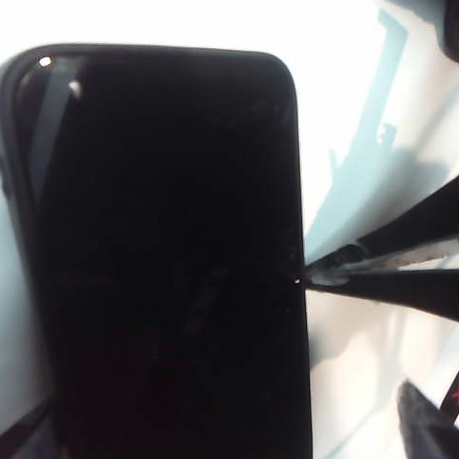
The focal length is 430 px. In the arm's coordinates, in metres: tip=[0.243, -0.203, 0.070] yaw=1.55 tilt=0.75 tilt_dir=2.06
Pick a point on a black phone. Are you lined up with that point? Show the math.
Black phone: at (147, 160)
Going straight down, the gripper lands at: (169, 353)
Offset right in the image ≈ -0.005 m
Offset up in the image ≈ 0.052 m
Image right, in the arm's axes = (cos(yaw), sin(yaw)) = (cos(1.55), sin(1.55)) = (0.021, 1.000)
Image up, in the arm's axes = (-sin(yaw), cos(yaw)) = (-1.000, 0.021)
Move = offset right × image right + offset up × image up = -0.005 × (0.021, 1.000) + 0.052 × (-1.000, 0.021) = (-0.052, -0.004) m
Goal = tip + move = (0.243, -0.203) + (-0.052, -0.004) = (0.191, -0.207) m
Length of the move = √((-0.052)² + (-0.004)²) = 0.052 m
Lined up (within 0.02 m)? 0.052 ≥ 0.02, so no
